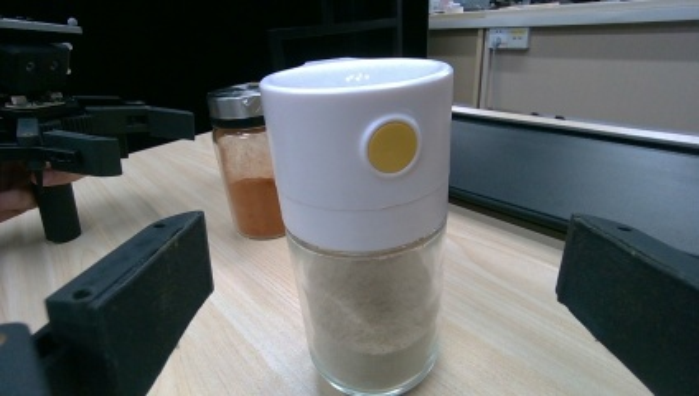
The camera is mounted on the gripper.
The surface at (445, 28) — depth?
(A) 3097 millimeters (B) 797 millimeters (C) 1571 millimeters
(C)
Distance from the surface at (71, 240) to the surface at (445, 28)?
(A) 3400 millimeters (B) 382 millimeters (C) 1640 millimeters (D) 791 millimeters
(C)
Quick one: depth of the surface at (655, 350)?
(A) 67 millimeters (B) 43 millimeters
(A)
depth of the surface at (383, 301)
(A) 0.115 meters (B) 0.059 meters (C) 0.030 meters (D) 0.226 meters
(A)
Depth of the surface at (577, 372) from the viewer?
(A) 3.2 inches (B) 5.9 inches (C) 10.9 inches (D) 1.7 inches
(B)
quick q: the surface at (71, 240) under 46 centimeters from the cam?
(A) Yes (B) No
(A)
